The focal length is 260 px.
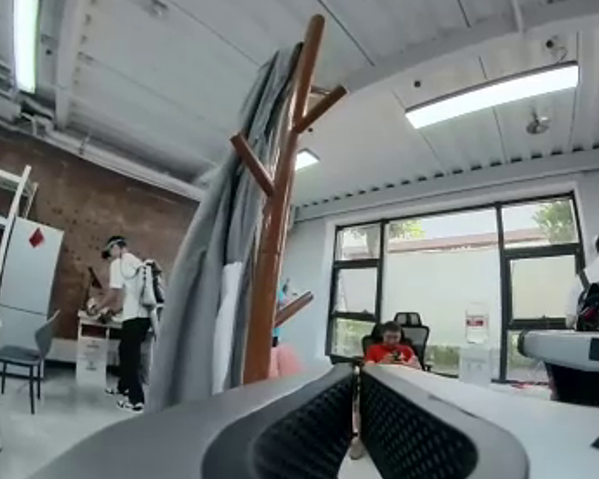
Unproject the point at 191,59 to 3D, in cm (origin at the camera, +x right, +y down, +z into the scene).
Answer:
(-92.4, -142.7, 185.2)

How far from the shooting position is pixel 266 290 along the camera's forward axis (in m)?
0.328

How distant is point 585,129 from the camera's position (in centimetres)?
148.6

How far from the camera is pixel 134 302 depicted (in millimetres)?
2227

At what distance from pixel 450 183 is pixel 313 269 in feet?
8.006

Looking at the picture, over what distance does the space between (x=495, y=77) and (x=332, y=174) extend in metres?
2.256

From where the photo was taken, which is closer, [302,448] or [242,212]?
[302,448]

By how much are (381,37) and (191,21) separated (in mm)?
1332

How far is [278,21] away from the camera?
1.467 metres

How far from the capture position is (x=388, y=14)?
1253mm

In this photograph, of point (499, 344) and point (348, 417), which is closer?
point (348, 417)

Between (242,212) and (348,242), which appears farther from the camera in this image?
(348,242)

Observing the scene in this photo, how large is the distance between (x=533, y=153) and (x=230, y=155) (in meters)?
3.248

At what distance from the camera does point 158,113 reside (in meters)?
2.555

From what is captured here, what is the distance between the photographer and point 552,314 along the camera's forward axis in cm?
198.7

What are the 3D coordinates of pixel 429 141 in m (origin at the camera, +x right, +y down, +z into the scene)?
(1.312, -1.026, 2.356)

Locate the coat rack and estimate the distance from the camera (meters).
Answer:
[275,219], 0.347 meters

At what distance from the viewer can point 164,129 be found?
2.821 metres
